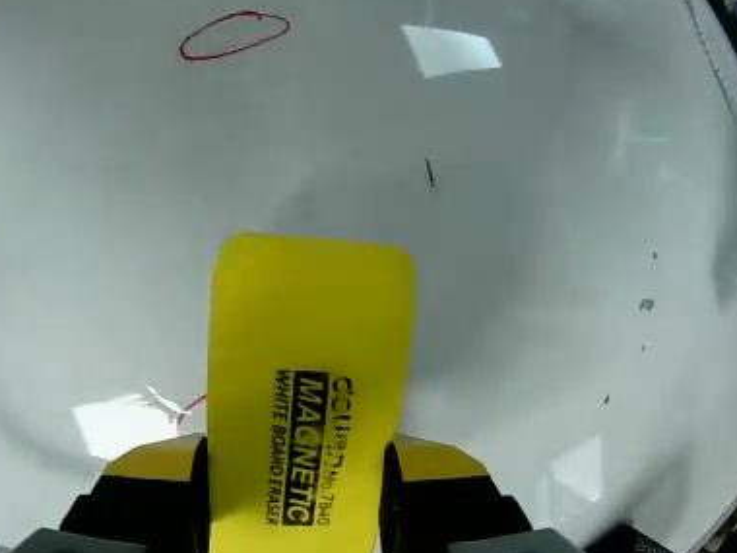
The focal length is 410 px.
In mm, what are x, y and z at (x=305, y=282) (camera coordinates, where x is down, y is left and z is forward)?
(1, 15, 96)

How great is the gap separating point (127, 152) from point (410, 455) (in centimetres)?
15.3

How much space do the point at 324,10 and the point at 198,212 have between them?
0.11 metres

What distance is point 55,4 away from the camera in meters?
0.13

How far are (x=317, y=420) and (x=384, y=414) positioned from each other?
17 millimetres

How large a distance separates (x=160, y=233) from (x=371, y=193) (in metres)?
0.09

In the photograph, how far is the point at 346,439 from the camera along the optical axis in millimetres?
96

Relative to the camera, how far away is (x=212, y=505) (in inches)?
3.48

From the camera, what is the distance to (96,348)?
0.14m

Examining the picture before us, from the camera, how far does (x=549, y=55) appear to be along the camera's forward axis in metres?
0.19

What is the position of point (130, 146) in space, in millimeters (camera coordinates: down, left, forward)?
(-54, 96, 142)

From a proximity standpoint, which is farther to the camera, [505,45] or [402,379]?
[505,45]

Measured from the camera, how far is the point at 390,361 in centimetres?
10.0

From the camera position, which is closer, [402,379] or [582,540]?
[402,379]

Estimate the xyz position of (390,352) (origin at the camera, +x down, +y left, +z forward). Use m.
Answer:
(0.019, -0.006, 0.100)

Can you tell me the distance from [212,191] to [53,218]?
0.239 feet

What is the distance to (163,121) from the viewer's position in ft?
0.48

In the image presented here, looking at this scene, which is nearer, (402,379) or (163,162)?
(402,379)

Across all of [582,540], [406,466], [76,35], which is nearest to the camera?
[406,466]

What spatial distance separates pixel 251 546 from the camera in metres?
0.09

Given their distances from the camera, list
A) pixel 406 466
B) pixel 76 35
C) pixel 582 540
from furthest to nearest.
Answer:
pixel 582 540, pixel 76 35, pixel 406 466

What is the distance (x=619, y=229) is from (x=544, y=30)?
116 millimetres

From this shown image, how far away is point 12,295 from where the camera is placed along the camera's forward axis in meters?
0.13
